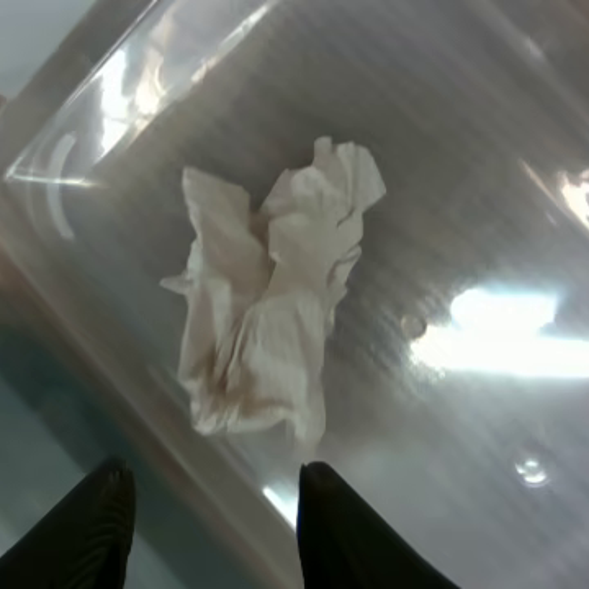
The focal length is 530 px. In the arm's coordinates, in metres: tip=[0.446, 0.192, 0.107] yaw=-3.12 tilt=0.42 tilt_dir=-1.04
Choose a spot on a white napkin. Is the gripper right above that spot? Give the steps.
White napkin: at (254, 386)
Where the gripper would land: (249, 413)
Gap right in the picture ≈ 0.001 m
Gap up in the picture ≈ 0.007 m
Picture right, in the arm's axes = (cos(yaw), sin(yaw)) = (cos(-3.12), sin(-3.12)) = (-1.000, -0.022)
Picture up, in the arm's axes = (-sin(yaw), cos(yaw)) = (0.022, -1.000)
Move = gap right × picture right + gap up × picture up = 0.001 × (-1.000, -0.022) + 0.007 × (0.022, -1.000) = (-0.001, -0.007) m
Goal = tip + move = (0.446, 0.192) + (-0.001, -0.007) = (0.445, 0.185) m
Distance to move = √((-0.001)² + (-0.007)²) = 0.007 m
Lined up (within 0.02 m)? 0.007 < 0.02, so yes
